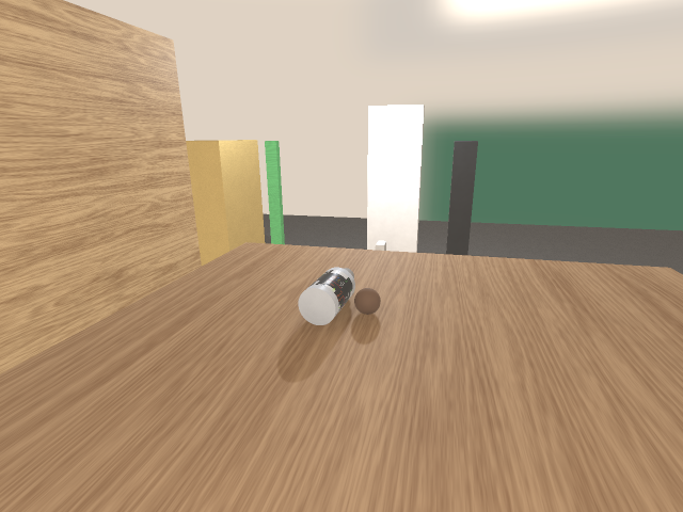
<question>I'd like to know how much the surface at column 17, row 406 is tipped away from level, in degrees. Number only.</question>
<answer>0</answer>
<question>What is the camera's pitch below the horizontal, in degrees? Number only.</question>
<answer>17</answer>
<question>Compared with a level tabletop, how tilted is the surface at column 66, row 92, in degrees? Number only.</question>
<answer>90</answer>
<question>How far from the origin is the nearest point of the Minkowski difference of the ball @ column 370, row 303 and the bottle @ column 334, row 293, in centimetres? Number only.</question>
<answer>1.1</answer>
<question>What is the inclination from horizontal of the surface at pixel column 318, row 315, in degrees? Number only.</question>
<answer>90</answer>
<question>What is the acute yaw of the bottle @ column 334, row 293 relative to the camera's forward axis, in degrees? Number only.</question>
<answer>19</answer>
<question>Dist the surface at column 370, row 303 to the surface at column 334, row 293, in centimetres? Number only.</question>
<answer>6.3</answer>
